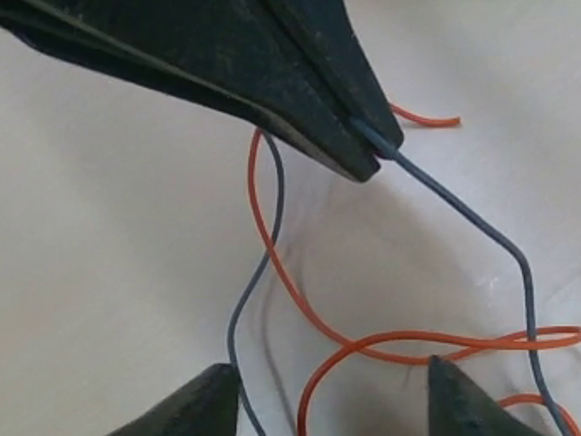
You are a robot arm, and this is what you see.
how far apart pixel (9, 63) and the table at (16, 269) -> 3.4 inches
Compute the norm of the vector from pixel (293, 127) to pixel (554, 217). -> 3.7 inches
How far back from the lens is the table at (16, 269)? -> 9.4 inches
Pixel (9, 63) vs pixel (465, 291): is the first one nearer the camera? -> no
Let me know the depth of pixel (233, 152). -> 8.9 inches
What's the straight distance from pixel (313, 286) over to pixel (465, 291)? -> 1.8 inches
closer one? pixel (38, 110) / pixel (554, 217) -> pixel (554, 217)
